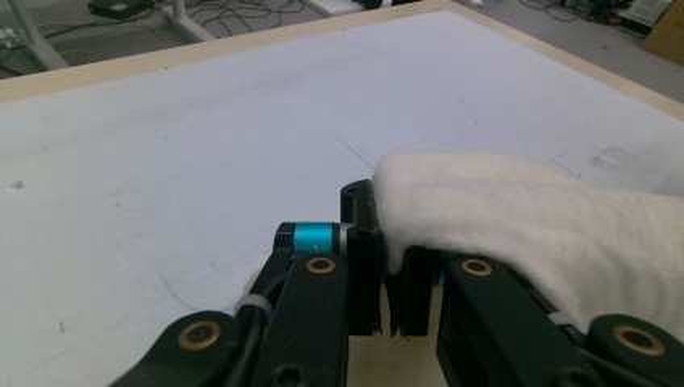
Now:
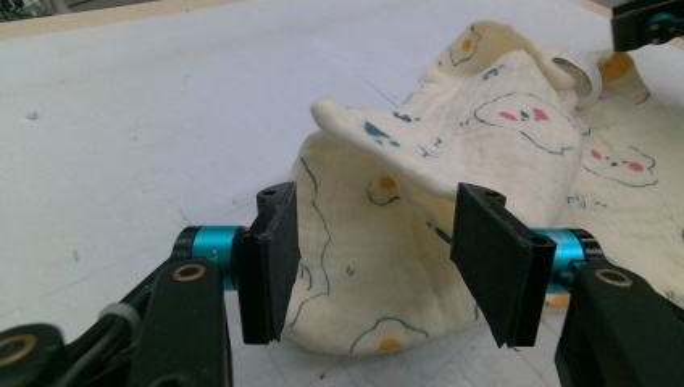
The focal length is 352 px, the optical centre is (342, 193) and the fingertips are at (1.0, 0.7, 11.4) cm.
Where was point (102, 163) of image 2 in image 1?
[86, 231]
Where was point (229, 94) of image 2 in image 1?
[208, 155]
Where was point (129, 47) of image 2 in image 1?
[110, 108]
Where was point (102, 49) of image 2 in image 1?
[83, 111]
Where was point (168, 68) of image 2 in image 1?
[148, 129]
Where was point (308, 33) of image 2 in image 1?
[283, 88]
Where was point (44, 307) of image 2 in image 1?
[32, 380]
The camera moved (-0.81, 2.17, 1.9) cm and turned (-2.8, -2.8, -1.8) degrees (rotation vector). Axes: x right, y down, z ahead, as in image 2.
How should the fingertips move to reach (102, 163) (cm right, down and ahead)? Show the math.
Match in image 1: (86, 231)
Lens distortion: small
Corrected for the turn = (86, 231) rotated by (2.8, 2.8, 1.8) degrees = (111, 205)
Disparity in y = 205 - 163 = 42 px
Pixels from centre = 205 - 193 = 12 px
Depth = (focal length * move down - pixels from centre * move ahead) / disparity = (352 * 2.17 - 12 * 1.9) / 42 = (763.84 - 22.8) / 42 = 741.04 / 42 = 17.6 cm
Right of the camera: about -12.2 cm
Down from the camera: about -1.5 cm
Offset = (right, down, depth) - fingertips = (-12.2, -1.5, 17.6) - (1.0, 0.7, 11.4) = (-13.2, -2.2, 6.2) cm
Is that point where the fingertips would close? no
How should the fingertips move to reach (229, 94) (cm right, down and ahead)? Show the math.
Match in image 1: (208, 155)
Lens distortion: small
Corrected for the turn = (208, 155) rotated by (2.8, 2.8, 1.8) degrees = (228, 134)
Disparity in y = 134 - 94 = 40 px
Pixels from centre = 134 - 193 = -59 px
Depth = (focal length * move down - pixels from centre * move ahead) / disparity = (352 * 2.17 - (-59) * 1.9) / 40 = (763.84 - (-112.1)) / 40 = 875.94 / 40 = 21.9 cm
Right of the camera = (x - centre x) * depth / focal length = (229 - 342) * 21.9 / 352 = -7.0 cm
Down from the camera = (y - centre y) * depth / focal length = (94 - 193) * 21.9 / 352 = -6.2 cm
Offset = (right, down, depth) - fingertips = (-7.0, -6.2, 21.9) - (1.0, 0.7, 11.4) = (-8.0, -6.9, 10.5) cm
Is that point where the fingertips would close? no
